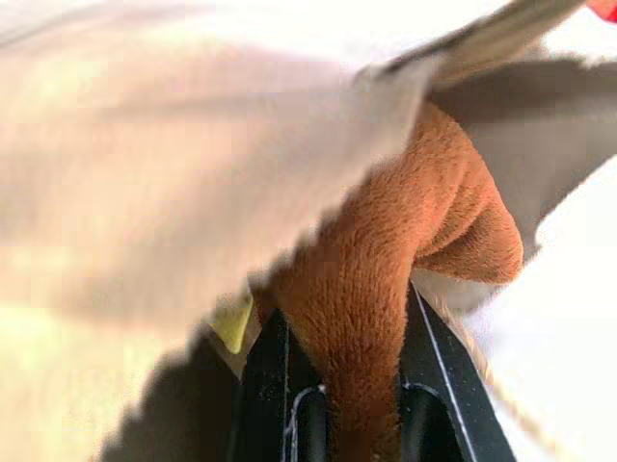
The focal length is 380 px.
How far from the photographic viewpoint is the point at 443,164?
0.217 ft

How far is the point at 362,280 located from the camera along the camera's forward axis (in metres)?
0.061

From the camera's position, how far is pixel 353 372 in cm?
6.2

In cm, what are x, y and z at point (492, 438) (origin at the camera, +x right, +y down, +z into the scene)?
(2.8, 3.1, 5.5)

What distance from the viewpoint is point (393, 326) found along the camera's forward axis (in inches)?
2.51

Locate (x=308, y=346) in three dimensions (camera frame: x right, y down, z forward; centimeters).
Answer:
(0.1, 2.0, 6.5)

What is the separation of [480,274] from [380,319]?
0.187ft

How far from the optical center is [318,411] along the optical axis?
0.062 metres

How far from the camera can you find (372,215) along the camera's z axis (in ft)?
0.205

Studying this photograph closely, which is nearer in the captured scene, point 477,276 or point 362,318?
point 362,318

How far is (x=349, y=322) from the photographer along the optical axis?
2.46 inches

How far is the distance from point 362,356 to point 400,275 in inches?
0.58

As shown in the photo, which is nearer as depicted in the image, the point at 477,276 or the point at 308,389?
the point at 308,389

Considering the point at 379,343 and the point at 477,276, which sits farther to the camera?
the point at 477,276

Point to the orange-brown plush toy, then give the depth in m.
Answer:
[406,222], 0.064 m

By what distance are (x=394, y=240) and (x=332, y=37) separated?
110 mm

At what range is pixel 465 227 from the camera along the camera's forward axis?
82 mm
